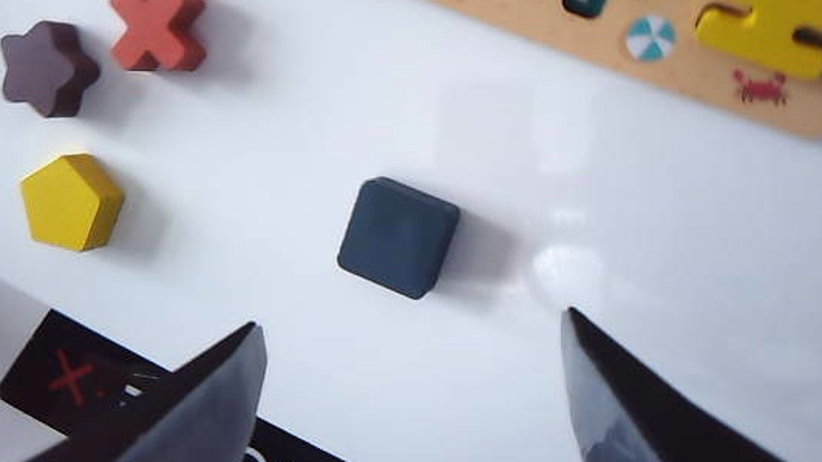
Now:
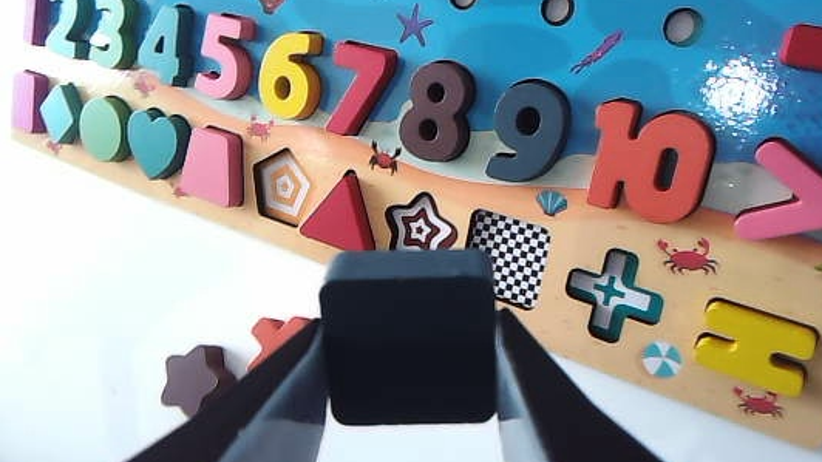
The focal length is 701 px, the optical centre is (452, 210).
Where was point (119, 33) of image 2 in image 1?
out of view
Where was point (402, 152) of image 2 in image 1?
out of view
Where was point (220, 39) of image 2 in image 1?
out of view
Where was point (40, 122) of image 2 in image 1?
out of view
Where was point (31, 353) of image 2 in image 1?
out of view
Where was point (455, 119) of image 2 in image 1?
out of view
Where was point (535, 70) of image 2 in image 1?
out of view
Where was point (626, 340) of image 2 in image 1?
[609, 15]
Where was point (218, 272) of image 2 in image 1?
out of view
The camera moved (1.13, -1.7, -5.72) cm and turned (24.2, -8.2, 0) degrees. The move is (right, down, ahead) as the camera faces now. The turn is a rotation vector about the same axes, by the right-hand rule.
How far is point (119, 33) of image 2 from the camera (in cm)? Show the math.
Same point in image 1: out of view, so can't triangulate
Depth ≈ 34.2 cm
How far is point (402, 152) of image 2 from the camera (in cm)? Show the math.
Same point in image 1: out of view, so can't triangulate
Depth ≈ 29.3 cm
